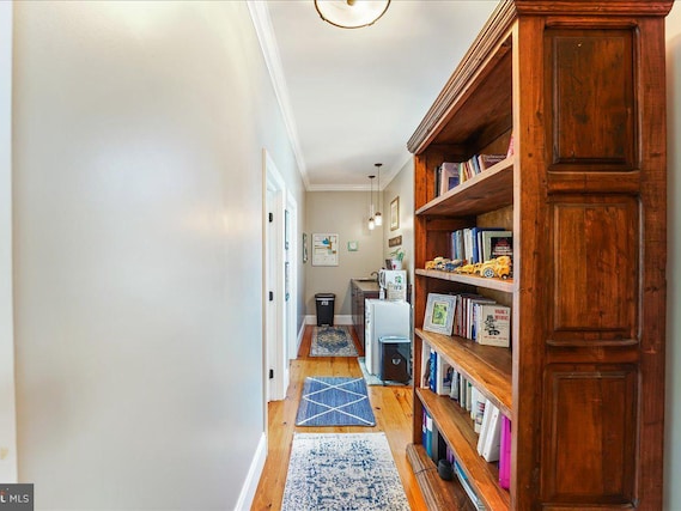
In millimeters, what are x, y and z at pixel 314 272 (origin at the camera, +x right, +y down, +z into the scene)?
(-501, 315, 6206)

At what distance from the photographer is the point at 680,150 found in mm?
940

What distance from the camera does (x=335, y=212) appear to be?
6241mm

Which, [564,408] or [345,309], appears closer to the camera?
[564,408]

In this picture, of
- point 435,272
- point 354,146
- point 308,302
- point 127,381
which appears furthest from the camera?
point 308,302

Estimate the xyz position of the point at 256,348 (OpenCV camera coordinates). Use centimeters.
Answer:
(-50, 56, 197)

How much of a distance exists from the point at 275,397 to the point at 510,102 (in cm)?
284

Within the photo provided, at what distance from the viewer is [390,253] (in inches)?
224

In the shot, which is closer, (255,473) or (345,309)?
(255,473)

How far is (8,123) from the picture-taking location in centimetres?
44

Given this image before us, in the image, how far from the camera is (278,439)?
237 cm

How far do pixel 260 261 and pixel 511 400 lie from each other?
60.6 inches

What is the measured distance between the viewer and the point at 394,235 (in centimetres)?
539

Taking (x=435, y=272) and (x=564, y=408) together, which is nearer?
(x=564, y=408)

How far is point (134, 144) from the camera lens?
0.75m

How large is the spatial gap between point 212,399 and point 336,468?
1236 millimetres

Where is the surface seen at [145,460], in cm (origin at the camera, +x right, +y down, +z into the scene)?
(-48, 50, 80)

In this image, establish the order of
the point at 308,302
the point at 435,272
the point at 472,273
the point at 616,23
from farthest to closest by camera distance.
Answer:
the point at 308,302 > the point at 435,272 > the point at 472,273 > the point at 616,23

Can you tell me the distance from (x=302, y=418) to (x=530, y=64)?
2680mm

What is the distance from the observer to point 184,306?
101 cm

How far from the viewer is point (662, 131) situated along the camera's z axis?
0.94 m

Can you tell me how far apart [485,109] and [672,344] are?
3.76 ft

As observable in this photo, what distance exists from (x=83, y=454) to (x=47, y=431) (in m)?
0.12
